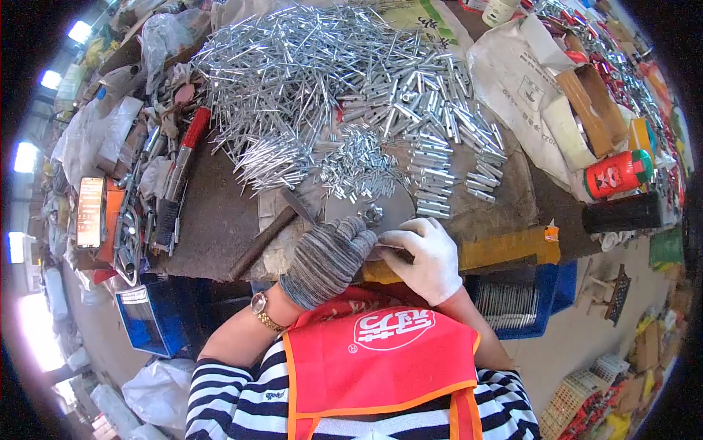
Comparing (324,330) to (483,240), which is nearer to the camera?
(324,330)

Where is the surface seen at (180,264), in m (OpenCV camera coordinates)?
(-0.350, 0.070, 0.337)

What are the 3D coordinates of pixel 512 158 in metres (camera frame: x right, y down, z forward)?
(0.271, -0.123, 0.315)

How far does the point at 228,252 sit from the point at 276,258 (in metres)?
0.092

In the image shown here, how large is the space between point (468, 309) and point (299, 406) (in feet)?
0.826

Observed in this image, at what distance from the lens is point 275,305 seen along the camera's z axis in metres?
0.252

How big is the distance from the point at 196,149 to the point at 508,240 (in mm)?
594

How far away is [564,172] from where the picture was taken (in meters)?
0.289

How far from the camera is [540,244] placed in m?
0.304

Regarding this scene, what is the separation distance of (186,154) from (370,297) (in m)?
0.433

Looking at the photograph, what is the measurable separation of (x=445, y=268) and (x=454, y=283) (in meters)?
0.031

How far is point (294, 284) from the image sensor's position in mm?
255

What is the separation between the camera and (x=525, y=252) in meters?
0.308

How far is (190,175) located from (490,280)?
0.756m

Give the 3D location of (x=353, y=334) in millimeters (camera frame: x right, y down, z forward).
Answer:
(-6, 125, 250)

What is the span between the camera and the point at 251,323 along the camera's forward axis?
0.245 metres

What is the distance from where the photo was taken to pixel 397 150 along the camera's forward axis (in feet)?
1.090

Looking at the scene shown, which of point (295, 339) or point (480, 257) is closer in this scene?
point (295, 339)

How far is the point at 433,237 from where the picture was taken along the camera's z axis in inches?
10.68

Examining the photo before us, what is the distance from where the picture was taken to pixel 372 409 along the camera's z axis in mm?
157
